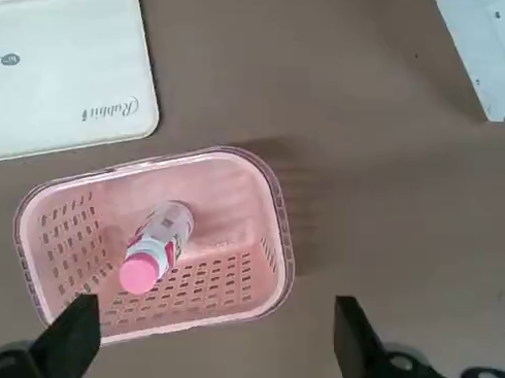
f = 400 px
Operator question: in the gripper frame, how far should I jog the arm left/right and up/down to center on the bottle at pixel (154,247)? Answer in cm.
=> 9.0 cm to the left, 6.6 cm down
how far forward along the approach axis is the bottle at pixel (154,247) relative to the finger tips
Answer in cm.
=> around 27.0 cm
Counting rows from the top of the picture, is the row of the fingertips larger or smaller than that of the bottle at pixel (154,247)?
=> larger
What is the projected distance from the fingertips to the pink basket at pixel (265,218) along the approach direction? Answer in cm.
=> around 29.4 cm
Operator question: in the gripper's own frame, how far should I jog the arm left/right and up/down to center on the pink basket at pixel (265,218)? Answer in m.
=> 0.031 m to the right, 0.039 m down
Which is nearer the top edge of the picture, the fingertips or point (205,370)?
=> the fingertips
